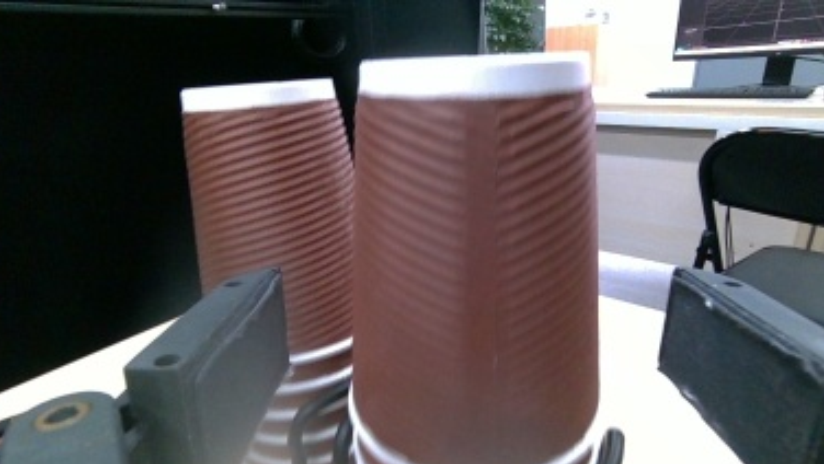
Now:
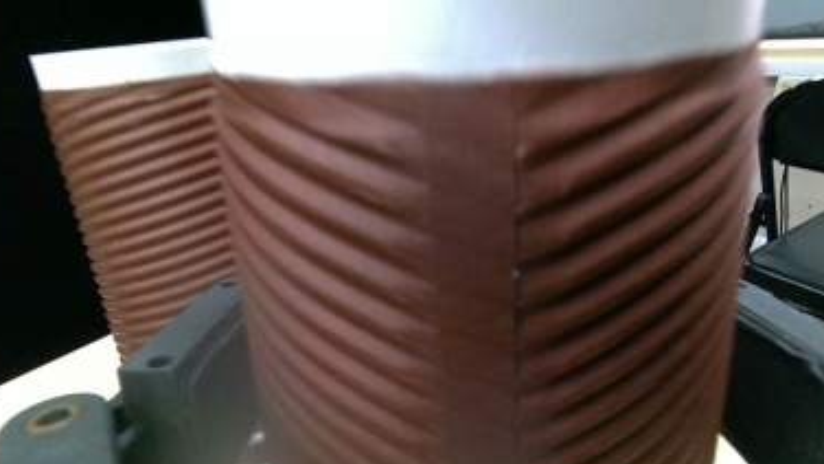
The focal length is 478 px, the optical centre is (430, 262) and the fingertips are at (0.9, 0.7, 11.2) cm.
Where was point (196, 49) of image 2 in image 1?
[296, 87]
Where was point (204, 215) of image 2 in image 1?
[284, 204]
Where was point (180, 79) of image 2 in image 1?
[284, 106]
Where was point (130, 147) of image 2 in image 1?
[241, 146]
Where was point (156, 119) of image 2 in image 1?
[259, 129]
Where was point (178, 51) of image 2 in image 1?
[285, 88]
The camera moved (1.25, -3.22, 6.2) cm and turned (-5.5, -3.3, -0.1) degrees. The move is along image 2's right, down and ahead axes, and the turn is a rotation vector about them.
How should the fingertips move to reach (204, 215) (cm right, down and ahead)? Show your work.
Match in image 1: (284, 204)
Lens distortion: small
Without the rotation = (284, 204) rotated by (5.5, 3.3, 0.1) degrees = (312, 158)
Parallax in x = 312 - 204 = 108 px
Pixels from centre = 312 - 430 = -118 px
Depth = (focal length * move right - pixels from centre * move ahead) / parallax = (478 * 1.25 - (-118) * 6.2) / 108 = (597.5 - (-731.6)) / 108 = 1329.1 / 108 = 12.3 cm
Right of the camera = (x - centre x) * depth / focal length = (204 - 430) * 12.3 / 478 = -5.8 cm
Down from the camera = (y - centre y) * depth / focal length = (215 - 262) * 12.3 / 478 = -1.2 cm
Offset = (right, down, depth) - fingertips = (-5.8, -1.2, 12.3) - (0.9, 0.7, 11.2) = (-6.7, -1.9, 1.1) cm
Between the fingers? no
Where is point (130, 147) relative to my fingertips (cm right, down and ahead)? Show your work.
Match in image 1: (241, 146)
Lens distortion: small
Without the rotation = (241, 146) rotated by (5.5, 3.3, 0.1) degrees = (268, 99)
Parallax in x = 268 - 130 = 138 px
Pixels from centre = 268 - 430 = -162 px
Depth = (focal length * move right - pixels from centre * move ahead) / parallax = (478 * 1.25 - (-162) * 6.2) / 138 = (597.5 - (-1004.4)) / 138 = 1601.9 / 138 = 11.6 cm
Right of the camera = (x - centre x) * depth / focal length = (130 - 430) * 11.6 / 478 = -7.3 cm
Down from the camera = (y - centre y) * depth / focal length = (147 - 262) * 11.6 / 478 = -2.8 cm
Offset = (right, down, depth) - fingertips = (-7.3, -2.8, 11.6) - (0.9, 0.7, 11.2) = (-8.2, -3.5, 0.4) cm
Between the fingers? no
